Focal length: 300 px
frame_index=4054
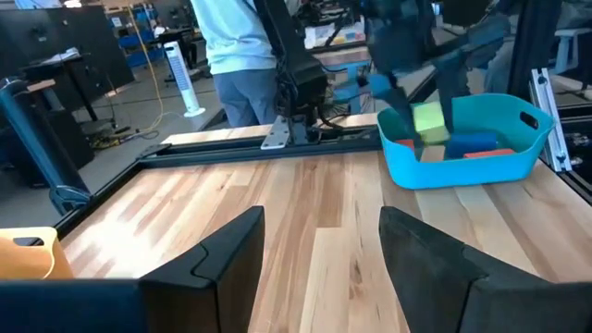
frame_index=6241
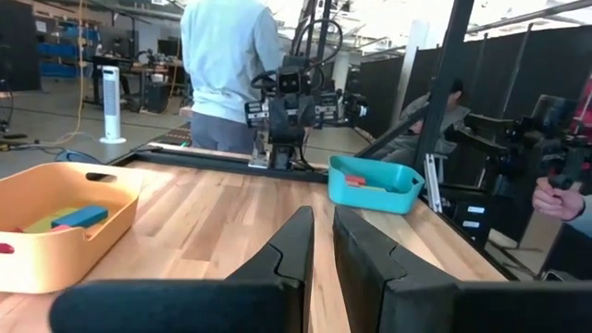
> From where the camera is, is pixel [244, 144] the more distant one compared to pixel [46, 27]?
no
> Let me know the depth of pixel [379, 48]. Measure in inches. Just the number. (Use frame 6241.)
166.5
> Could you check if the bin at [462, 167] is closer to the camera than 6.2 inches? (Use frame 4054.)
no
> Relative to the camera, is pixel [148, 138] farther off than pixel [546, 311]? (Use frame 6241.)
yes
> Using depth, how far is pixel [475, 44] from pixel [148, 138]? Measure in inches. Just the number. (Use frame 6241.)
149.3
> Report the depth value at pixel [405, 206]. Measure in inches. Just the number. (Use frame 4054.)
15.5
